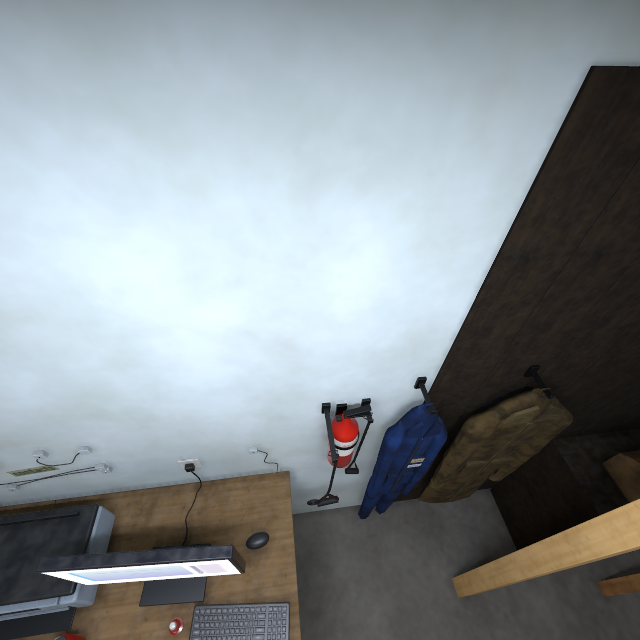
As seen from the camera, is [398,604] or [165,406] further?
[398,604]

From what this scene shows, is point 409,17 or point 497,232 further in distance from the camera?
point 497,232

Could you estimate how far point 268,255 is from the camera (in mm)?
733

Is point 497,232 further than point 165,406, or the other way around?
point 165,406

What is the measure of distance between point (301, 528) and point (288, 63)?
239.8cm

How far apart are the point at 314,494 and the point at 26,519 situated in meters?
1.32

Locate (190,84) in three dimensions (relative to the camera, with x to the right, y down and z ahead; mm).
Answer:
(-190, -346, 498)

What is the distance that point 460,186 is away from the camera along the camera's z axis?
0.68 meters

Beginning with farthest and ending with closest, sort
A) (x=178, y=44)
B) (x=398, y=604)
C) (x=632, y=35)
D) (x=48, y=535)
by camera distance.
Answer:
(x=398, y=604) > (x=48, y=535) > (x=632, y=35) > (x=178, y=44)

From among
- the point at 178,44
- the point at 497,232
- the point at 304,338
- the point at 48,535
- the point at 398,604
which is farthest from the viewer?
the point at 398,604

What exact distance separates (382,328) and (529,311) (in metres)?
0.43

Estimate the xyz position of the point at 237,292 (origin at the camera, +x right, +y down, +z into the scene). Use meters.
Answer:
(-0.194, -0.065, 0.796)

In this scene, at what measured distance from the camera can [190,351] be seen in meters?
0.93

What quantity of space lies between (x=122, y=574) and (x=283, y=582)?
595 millimetres

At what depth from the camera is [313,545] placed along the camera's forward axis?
6.926 ft

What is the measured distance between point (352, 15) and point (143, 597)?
6.024 ft

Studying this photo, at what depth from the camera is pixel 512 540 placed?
2.17 metres

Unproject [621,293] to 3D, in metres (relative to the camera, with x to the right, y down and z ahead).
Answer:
(0.869, -0.076, 0.975)

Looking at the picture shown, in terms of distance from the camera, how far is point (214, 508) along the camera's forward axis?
1519mm

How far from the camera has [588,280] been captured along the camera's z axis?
0.92m

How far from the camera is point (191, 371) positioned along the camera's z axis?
3.247 ft

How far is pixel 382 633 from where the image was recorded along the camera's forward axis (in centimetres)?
184.3

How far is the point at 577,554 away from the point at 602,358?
666 millimetres
